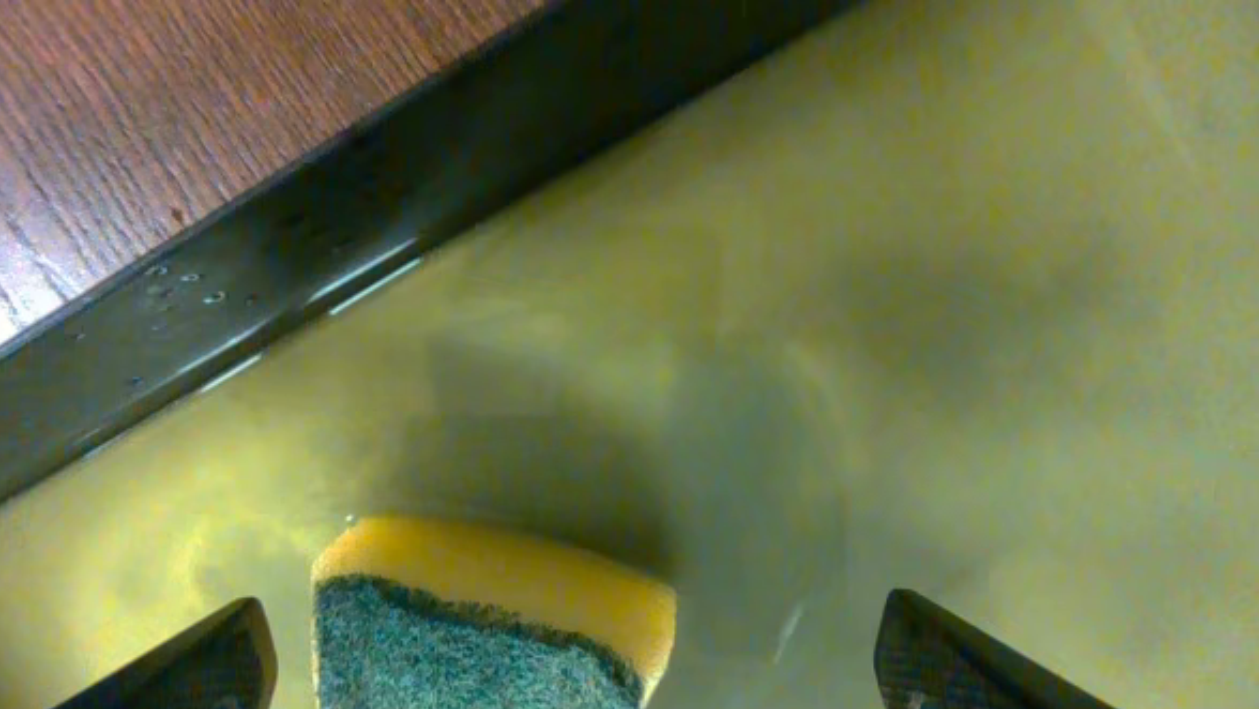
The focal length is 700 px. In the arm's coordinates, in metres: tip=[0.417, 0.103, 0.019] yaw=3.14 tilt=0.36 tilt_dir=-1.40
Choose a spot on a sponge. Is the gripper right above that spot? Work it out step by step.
Sponge: pixel (495, 635)
Where the gripper would land: (572, 633)
Offset right in the image ≈ -0.010 m
Offset up in the image ≈ 0.000 m
Image right, in the arm's axes = (cos(yaw), sin(yaw)) = (cos(3.14), sin(3.14)) = (-1.000, 0.002)
Image up, in the arm's axes = (-sin(yaw), cos(yaw)) = (-0.002, -1.000)
Move = offset right × image right + offset up × image up = -0.010 × (-1.000, 0.002) + 0.000 × (-0.002, -1.000) = (0.010, 0.000) m
New position = tip + move = (0.417, 0.103) + (0.010, 0.000) = (0.427, 0.103) m
Distance to move = √(0.010² + 0.000²) = 0.010 m
Lined up (within 0.02 m)? 0.010 < 0.02, so yes
